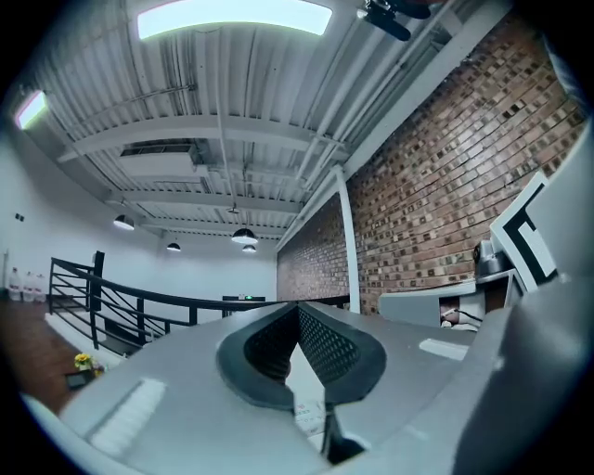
From the camera, how far is the surface at (217, 145)?
(a) 168 cm
(b) 275 cm
(c) 450 cm
(d) 735 cm
Answer:
a
Could you estimate how much farther the surface at (218, 191) is from the camera than the surface at (405, 239)?
(a) 193 cm
(b) 285 cm
Answer:
a
Is the surface at (244, 109) nearer the camera than the surface at (223, 302), or is it the reverse?
(a) the surface at (223, 302)
(b) the surface at (244, 109)
Answer:
a
how far is it the surface at (405, 239) to the surface at (244, 109)
(a) 215 cm
(b) 138 cm
Answer:
a
